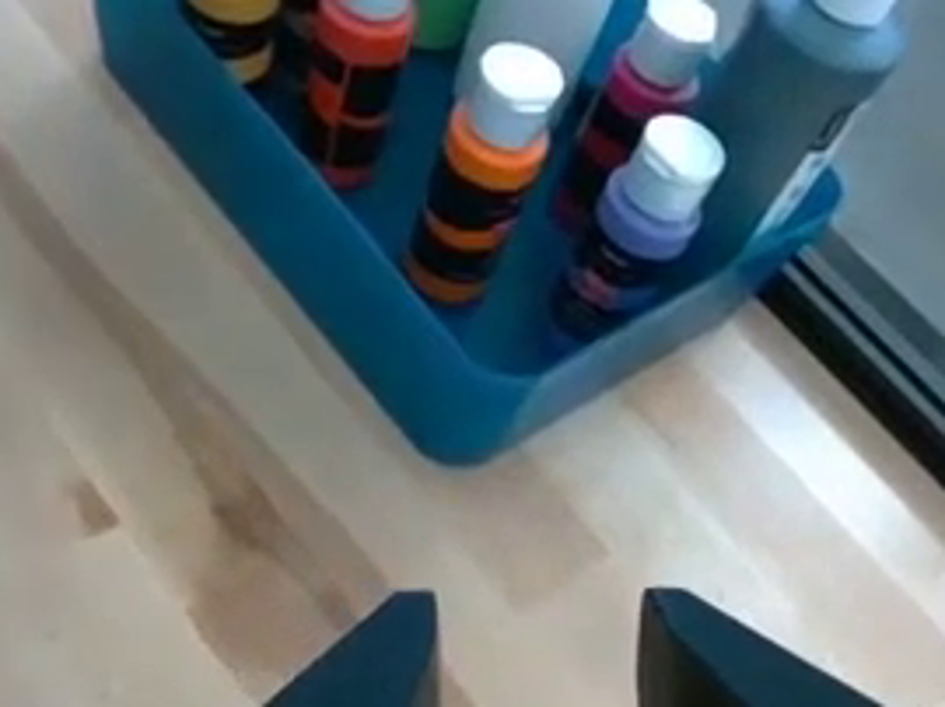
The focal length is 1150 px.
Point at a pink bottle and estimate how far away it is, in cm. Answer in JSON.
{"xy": [652, 89], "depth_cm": 40.8}
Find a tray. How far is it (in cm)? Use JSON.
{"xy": [474, 376], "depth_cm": 33.8}
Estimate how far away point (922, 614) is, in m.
0.413
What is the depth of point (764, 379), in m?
0.455
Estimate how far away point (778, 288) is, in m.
0.468
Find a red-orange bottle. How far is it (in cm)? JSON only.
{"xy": [365, 22], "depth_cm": 38.6}
